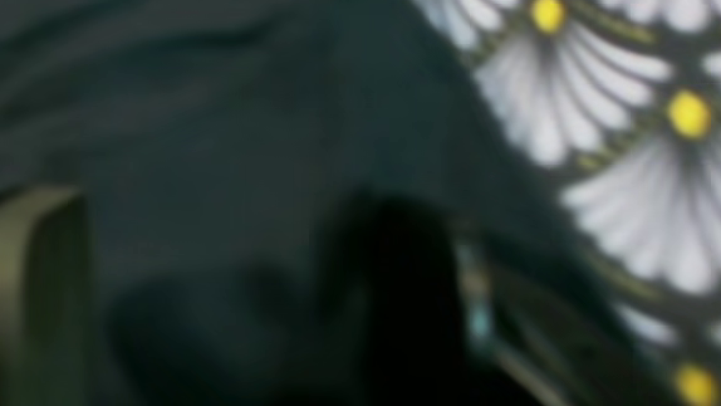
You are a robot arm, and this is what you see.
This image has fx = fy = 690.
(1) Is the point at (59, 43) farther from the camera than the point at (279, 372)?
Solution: Yes
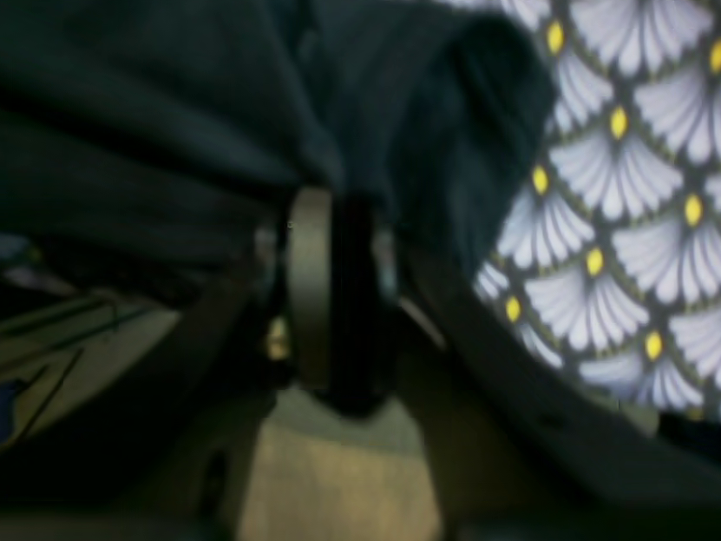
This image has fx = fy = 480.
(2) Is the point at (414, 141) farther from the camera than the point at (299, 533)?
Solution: No
